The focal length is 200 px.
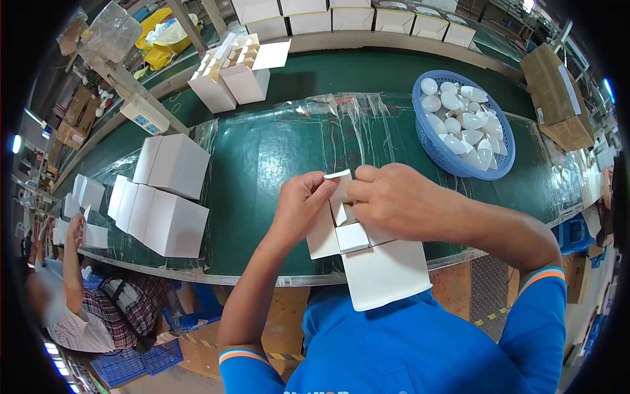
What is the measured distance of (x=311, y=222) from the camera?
0.784ft

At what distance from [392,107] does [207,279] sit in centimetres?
59.5

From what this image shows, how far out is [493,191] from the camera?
1.221 feet

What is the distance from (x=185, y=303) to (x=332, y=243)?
145.9 cm

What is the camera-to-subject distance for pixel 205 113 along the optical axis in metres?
0.490

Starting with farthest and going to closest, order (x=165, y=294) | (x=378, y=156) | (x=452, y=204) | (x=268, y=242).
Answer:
(x=165, y=294), (x=378, y=156), (x=268, y=242), (x=452, y=204)

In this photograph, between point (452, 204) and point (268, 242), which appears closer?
point (452, 204)

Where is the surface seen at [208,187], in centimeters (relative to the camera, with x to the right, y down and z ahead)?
(-26.3, -3.2, 42.3)

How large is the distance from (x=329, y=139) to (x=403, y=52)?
1.578 feet

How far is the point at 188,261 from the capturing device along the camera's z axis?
0.381 m

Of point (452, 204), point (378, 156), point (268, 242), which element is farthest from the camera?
point (378, 156)

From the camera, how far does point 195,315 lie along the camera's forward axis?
2.566 ft

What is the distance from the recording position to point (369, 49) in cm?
52.5

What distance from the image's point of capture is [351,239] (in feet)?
0.837

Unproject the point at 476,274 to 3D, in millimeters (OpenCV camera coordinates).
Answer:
(1054, 497, 992)

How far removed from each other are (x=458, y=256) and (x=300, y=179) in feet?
1.207

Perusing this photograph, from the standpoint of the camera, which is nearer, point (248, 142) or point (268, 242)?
point (268, 242)

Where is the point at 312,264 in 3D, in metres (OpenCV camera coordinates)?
(-0.016, 0.120, 0.371)

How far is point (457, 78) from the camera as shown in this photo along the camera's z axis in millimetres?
345

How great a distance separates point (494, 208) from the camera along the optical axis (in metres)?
0.150

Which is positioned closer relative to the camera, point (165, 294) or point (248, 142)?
point (248, 142)

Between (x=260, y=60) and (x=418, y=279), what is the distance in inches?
21.03

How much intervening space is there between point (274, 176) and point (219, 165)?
0.153 m
